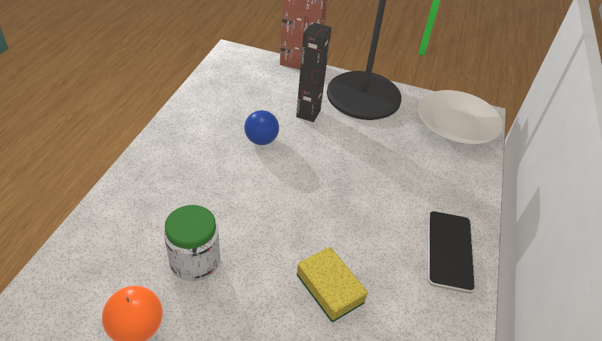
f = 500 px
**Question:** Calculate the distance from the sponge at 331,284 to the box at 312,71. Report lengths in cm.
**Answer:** 41.7 centimetres

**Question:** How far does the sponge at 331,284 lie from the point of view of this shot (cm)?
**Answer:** 72.3 centimetres

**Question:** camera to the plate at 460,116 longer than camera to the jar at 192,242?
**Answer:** Yes

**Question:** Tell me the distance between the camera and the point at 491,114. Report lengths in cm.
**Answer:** 106.2 centimetres

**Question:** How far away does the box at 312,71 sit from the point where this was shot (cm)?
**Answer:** 94.3 centimetres

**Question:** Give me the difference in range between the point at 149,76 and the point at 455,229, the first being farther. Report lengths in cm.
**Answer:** 129.8 centimetres

